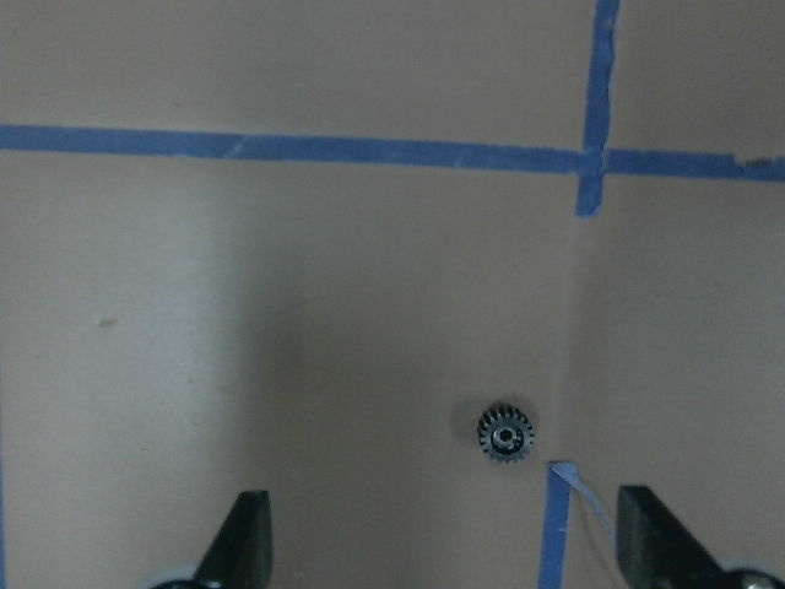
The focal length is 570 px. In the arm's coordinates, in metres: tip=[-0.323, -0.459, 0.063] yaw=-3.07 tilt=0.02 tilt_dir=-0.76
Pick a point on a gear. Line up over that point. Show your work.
Gear: at (505, 430)
Spot straight below the gripper: (429, 417)
Error right in the picture ~ 0.031 m
Error up in the picture ~ -0.004 m
Picture right, in the arm's axes = (cos(yaw), sin(yaw)) = (cos(-3.07), sin(-3.07)) = (-0.997, -0.072)
Picture up, in the arm's axes = (-sin(yaw), cos(yaw)) = (0.072, -0.997)
Move = error right * picture right + error up * picture up = 0.031 * (-0.997, -0.072) + (-0.004) * (0.072, -0.997) = (-0.031, 0.002) m
New position = tip + move = (-0.323, -0.459) + (-0.031, 0.002) = (-0.354, -0.457) m
Length of the move = sqrt((-0.031)**2 + 0.002**2) = 0.031 m
Lined up to begin with (within 0.02 m)? 0.031 >= 0.02, so no
